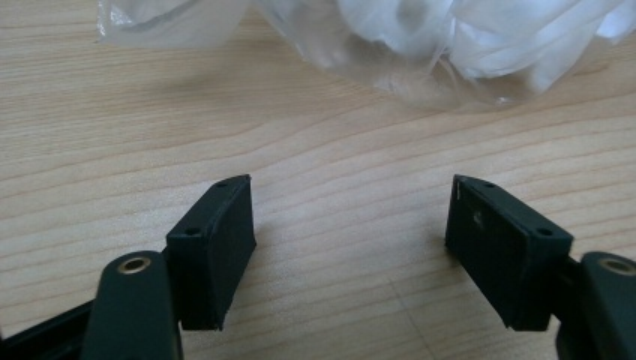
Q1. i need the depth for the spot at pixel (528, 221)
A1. 6.7cm.

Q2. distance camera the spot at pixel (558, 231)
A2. 6.2cm.

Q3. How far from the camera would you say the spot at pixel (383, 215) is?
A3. 11.2cm.

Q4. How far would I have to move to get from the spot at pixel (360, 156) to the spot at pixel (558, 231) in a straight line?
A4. 7.1cm.

